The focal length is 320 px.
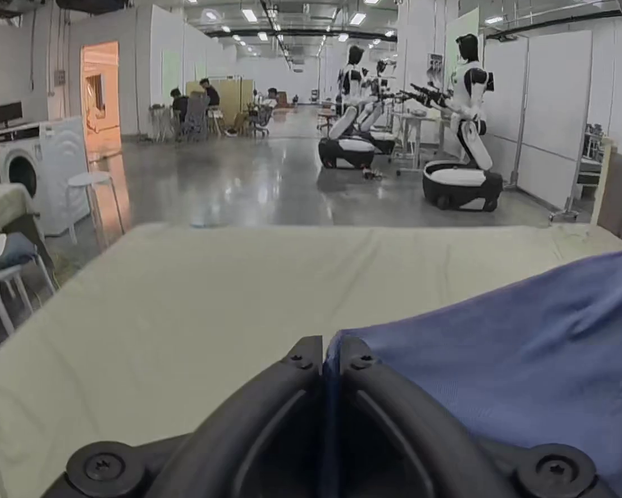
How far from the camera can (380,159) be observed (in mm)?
4588

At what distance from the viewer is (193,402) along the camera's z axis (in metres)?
0.465

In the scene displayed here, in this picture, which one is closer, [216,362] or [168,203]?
[216,362]

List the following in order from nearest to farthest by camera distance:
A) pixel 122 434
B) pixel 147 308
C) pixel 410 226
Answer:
pixel 122 434 → pixel 147 308 → pixel 410 226

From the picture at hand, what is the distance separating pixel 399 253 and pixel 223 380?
0.632 meters

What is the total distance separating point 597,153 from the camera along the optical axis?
6979 millimetres

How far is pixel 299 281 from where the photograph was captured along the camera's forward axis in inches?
31.68

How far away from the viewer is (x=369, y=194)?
3.159 meters

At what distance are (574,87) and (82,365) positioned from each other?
11.939 feet

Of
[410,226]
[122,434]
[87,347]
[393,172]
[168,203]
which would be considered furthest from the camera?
[393,172]

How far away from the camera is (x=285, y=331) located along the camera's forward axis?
0.636 metres

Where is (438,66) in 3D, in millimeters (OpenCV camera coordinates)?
(2426, -3438, 5067)

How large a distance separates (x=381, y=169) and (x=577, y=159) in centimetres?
245.9

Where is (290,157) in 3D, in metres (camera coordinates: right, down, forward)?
(-0.336, -1.447, 4.900)

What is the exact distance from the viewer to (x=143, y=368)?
517 millimetres

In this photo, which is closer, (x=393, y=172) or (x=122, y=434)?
(x=122, y=434)

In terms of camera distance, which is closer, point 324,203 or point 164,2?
point 324,203

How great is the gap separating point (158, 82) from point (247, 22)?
2.983 metres

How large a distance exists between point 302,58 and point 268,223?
6747 millimetres

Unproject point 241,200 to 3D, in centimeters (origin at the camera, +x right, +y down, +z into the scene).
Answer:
(-66.6, -44.8, 298.2)

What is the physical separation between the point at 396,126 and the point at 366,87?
6.031 ft

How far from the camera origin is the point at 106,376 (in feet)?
1.584

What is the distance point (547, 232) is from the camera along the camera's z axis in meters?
1.051
